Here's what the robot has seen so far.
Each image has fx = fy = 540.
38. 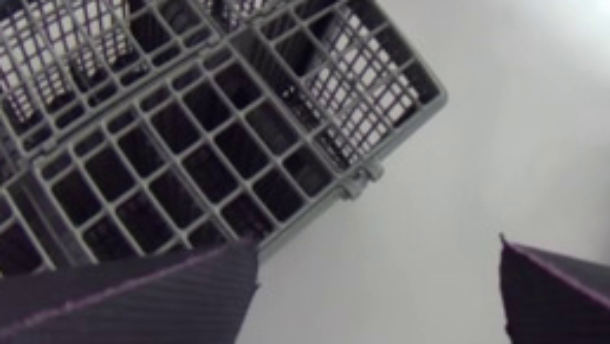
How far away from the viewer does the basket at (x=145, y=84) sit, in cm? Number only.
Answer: 19
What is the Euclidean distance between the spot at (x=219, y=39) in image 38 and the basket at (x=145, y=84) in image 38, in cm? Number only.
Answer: 3
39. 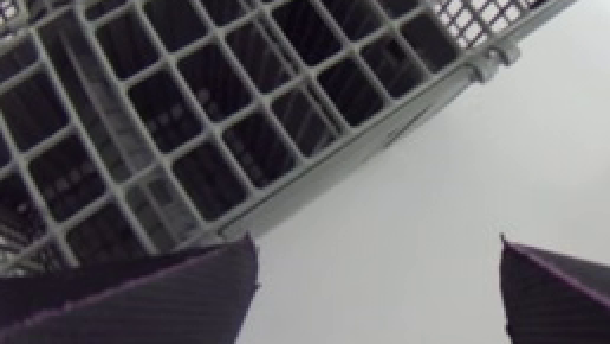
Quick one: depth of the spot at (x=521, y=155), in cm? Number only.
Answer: 28
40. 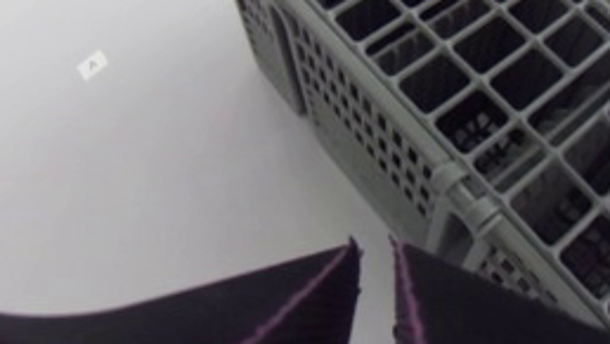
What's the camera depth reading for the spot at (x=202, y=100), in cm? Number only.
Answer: 29
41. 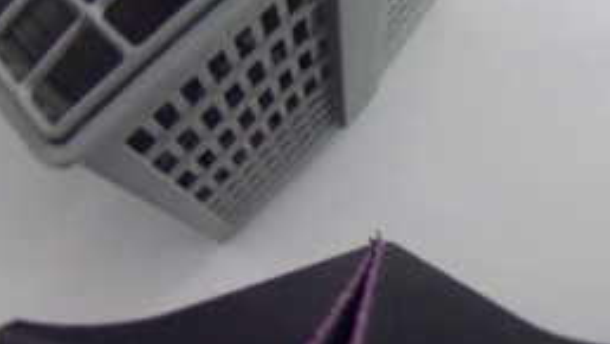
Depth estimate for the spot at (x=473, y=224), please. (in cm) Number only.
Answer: 19
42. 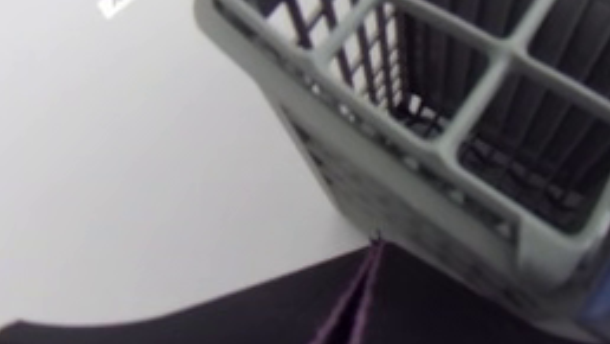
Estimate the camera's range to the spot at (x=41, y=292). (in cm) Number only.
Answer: 20
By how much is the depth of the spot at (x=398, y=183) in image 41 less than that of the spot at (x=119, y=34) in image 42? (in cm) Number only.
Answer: 4
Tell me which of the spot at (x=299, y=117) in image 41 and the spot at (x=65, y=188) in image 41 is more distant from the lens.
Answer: spot at (x=65, y=188) in image 41
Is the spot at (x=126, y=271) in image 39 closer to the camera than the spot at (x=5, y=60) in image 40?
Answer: Yes
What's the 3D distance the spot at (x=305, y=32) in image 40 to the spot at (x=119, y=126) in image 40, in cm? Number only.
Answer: 16
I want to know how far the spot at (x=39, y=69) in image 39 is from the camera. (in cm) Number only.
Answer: 13
